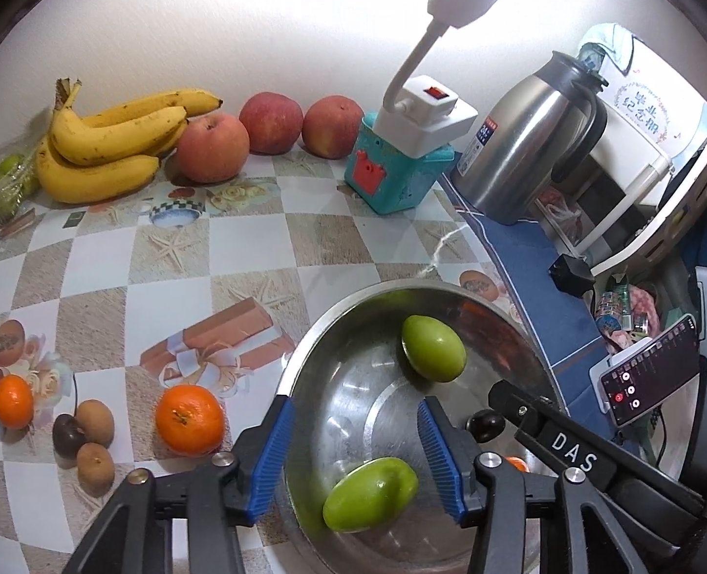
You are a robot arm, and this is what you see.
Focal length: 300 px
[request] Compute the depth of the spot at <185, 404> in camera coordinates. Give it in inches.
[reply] Around 4.9 in.
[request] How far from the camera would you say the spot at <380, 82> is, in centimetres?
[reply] Roughly 35.5 cm.
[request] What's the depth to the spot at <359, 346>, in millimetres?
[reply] It's 203 mm away.
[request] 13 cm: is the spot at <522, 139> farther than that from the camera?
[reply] Yep
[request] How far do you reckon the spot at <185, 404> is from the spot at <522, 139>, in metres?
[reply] It comes to 0.430 m.
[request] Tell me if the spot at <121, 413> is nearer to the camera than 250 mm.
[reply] Yep
